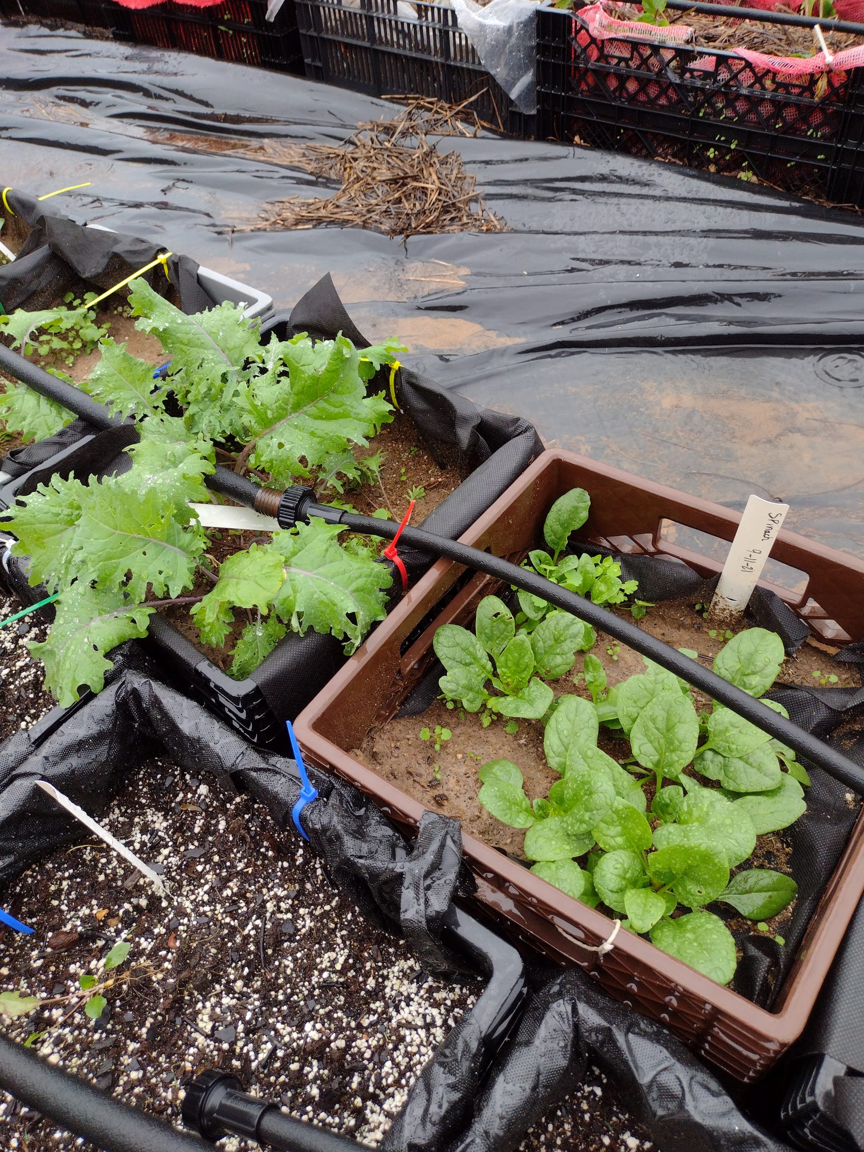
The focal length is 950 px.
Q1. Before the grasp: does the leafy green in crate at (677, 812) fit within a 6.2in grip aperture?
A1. no

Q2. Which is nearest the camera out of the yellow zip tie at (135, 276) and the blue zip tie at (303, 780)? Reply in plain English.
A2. Weighing the yellow zip tie at (135, 276) against the blue zip tie at (303, 780) for camera distance, the nearer is the blue zip tie.

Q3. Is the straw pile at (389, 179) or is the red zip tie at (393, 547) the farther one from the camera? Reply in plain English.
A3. In this photo, of the straw pile at (389, 179) and the red zip tie at (393, 547), the more distant one is the straw pile.

